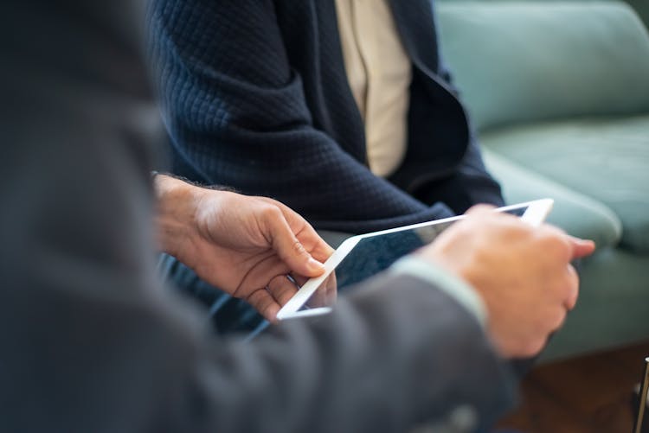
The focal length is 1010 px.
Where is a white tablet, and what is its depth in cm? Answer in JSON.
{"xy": [381, 258], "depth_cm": 85.0}
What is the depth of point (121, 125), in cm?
55.4
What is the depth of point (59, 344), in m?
0.543
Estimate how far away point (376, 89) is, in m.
1.111
